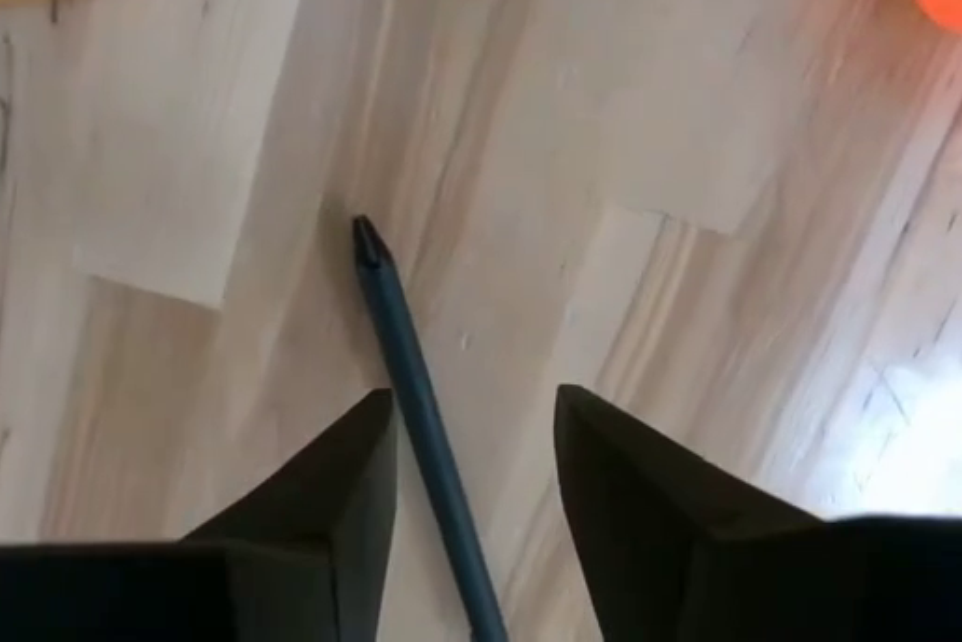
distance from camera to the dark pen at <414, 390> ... 16cm
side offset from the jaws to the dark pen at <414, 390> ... 1cm to the left
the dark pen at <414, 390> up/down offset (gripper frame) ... 2cm down
